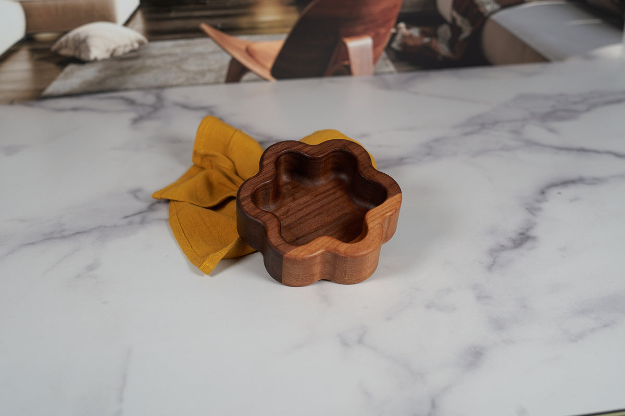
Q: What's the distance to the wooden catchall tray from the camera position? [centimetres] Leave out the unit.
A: 62.7
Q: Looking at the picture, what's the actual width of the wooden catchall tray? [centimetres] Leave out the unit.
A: 12.3
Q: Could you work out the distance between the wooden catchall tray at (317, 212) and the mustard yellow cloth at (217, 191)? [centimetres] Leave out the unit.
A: 9.7
